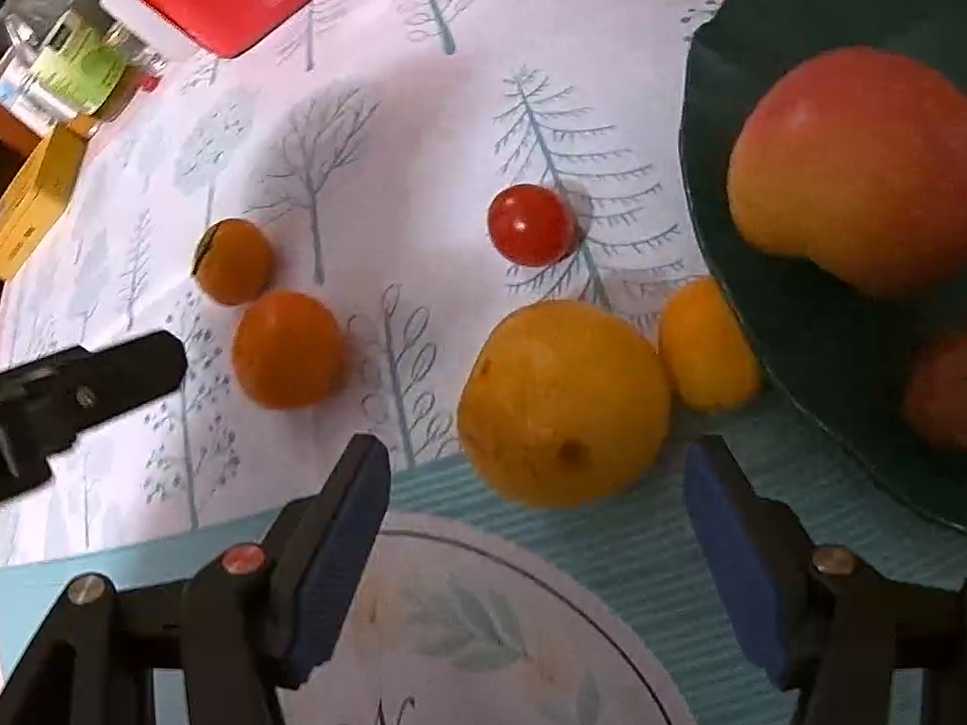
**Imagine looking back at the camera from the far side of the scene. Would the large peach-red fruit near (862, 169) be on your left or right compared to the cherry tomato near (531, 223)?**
Left.

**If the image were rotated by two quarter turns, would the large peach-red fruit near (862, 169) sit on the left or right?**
Left.

